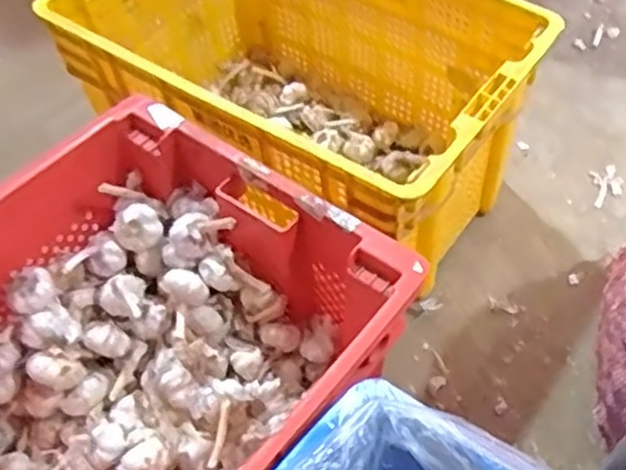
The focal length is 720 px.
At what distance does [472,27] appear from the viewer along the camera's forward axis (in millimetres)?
1078

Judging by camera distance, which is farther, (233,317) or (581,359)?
(581,359)

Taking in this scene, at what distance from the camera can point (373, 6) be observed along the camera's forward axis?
120.7 centimetres

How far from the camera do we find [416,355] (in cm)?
101.5

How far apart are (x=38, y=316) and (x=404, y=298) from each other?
1.345 feet

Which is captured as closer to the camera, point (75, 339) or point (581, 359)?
point (75, 339)

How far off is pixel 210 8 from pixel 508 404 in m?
0.79

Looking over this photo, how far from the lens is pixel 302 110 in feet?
4.25

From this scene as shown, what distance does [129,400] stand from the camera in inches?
34.97

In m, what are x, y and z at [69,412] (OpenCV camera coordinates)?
(-0.272, 0.204, 0.857)

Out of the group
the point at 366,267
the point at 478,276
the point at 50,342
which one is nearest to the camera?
the point at 366,267

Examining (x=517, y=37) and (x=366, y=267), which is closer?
(x=366, y=267)

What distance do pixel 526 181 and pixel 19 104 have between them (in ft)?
2.93

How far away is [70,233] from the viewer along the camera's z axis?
0.92 m

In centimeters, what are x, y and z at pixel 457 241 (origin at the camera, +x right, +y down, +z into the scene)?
(23.6, 1.0, 114.5)

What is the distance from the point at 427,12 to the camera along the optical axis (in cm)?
115.9

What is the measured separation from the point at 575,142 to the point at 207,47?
0.68 m

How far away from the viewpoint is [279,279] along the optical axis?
2.843 feet

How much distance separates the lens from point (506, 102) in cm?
91.0

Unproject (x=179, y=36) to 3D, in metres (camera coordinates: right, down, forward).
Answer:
(-0.204, -0.312, 1.230)

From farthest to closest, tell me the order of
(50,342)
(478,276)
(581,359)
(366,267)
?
1. (478,276)
2. (581,359)
3. (50,342)
4. (366,267)

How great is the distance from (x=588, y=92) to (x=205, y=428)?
3.290 ft

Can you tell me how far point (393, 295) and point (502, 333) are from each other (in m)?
0.40
